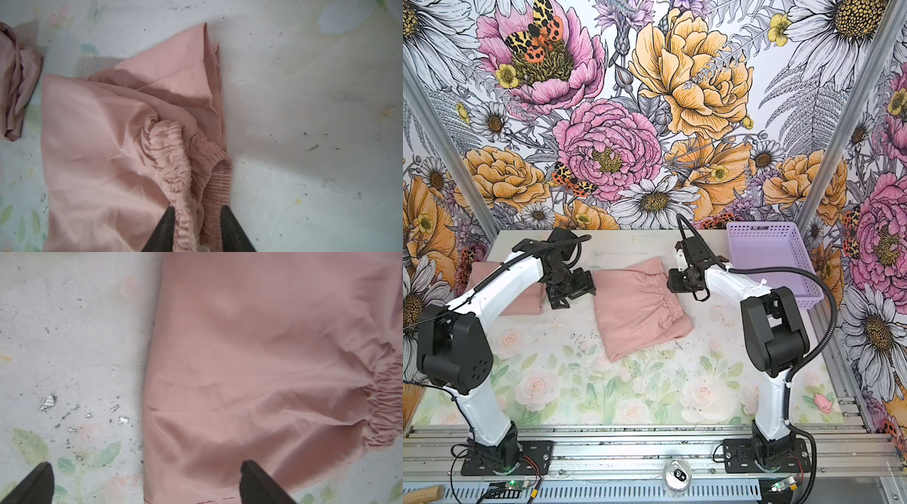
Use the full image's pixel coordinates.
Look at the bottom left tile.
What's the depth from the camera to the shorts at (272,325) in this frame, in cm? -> I'd say 17.5 cm.
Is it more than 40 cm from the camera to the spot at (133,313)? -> no
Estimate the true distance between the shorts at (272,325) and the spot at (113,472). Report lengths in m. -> 0.200 m or so.
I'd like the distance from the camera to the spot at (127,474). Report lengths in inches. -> About 9.8 in from the camera.
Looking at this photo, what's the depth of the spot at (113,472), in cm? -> Looks like 23.9 cm.
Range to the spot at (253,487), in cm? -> The depth is 9.7 cm.
